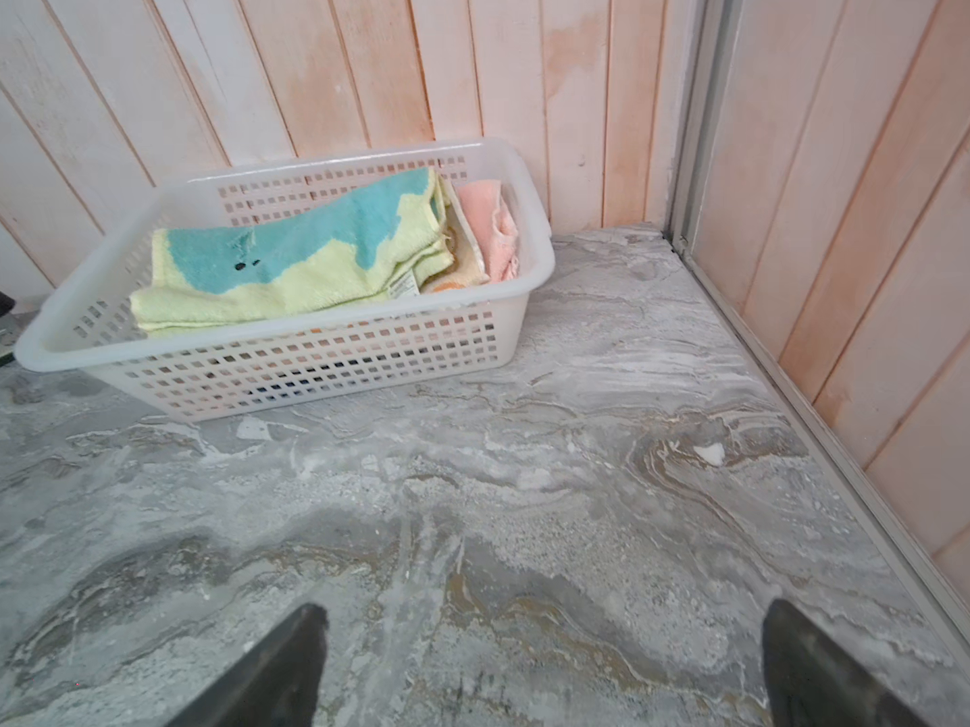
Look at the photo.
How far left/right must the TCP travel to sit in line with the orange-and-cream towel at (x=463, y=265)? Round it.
6 centimeters to the left

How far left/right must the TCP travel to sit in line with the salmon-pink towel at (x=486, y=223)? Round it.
5 centimeters to the left

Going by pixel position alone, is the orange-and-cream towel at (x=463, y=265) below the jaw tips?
No

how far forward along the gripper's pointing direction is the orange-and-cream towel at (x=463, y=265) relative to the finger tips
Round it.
About 33 centimeters

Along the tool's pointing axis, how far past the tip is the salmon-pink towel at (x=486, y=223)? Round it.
About 35 centimeters

